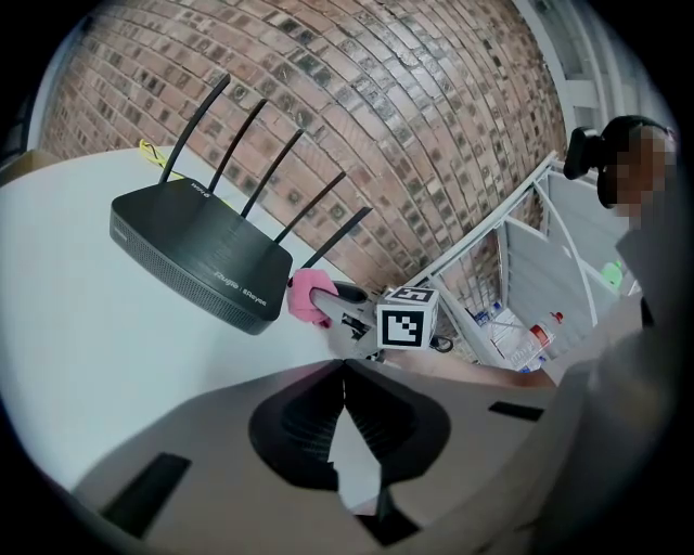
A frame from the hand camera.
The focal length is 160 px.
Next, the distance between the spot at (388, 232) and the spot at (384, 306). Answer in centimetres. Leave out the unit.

43

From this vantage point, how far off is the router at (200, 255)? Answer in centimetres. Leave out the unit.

15

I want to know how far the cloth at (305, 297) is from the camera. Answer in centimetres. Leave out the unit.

28

